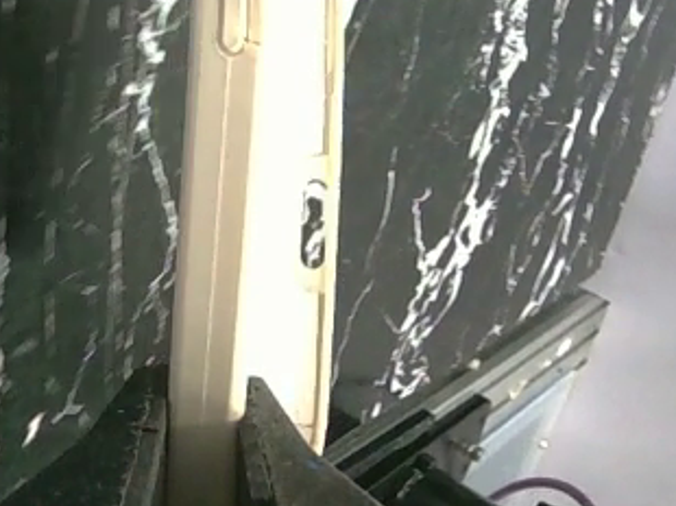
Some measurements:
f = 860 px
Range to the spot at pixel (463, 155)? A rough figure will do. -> 39 cm
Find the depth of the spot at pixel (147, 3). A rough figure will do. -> 20 cm
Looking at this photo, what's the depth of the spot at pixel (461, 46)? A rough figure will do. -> 34 cm
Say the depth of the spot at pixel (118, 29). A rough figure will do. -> 20 cm
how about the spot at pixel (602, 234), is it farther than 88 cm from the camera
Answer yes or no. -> no
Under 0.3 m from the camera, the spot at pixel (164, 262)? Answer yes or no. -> yes
